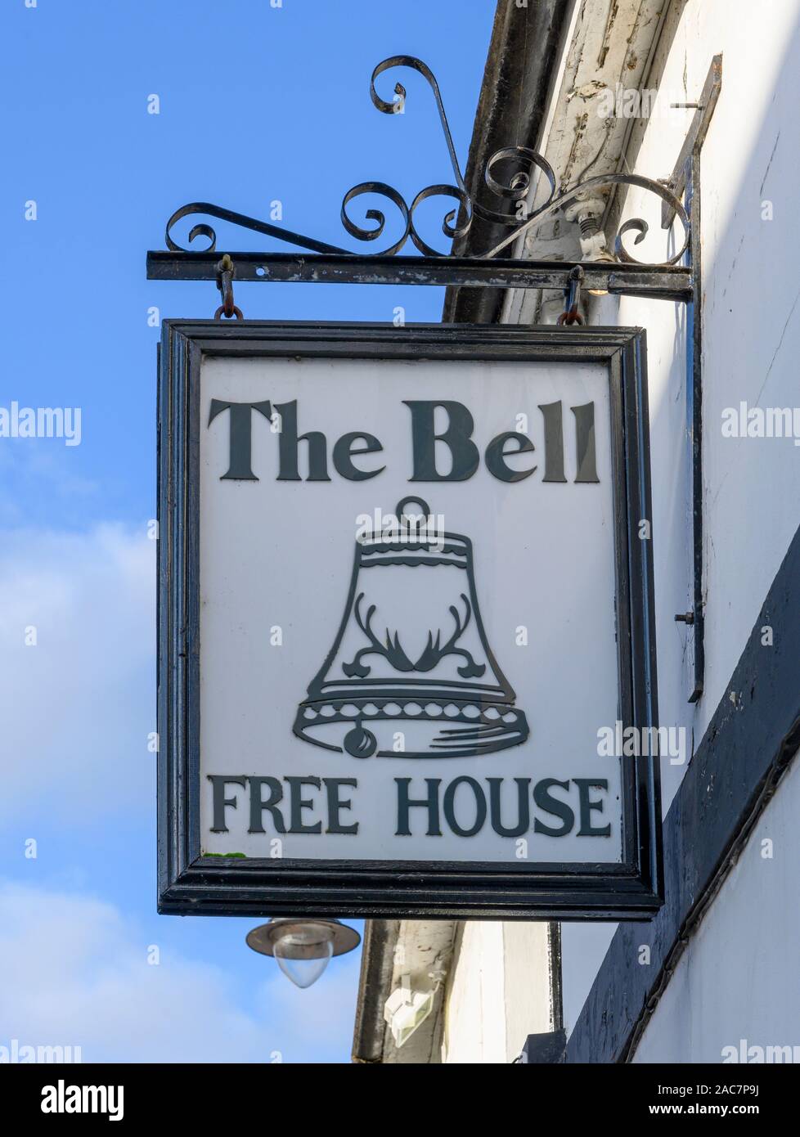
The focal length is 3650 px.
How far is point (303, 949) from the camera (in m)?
8.531
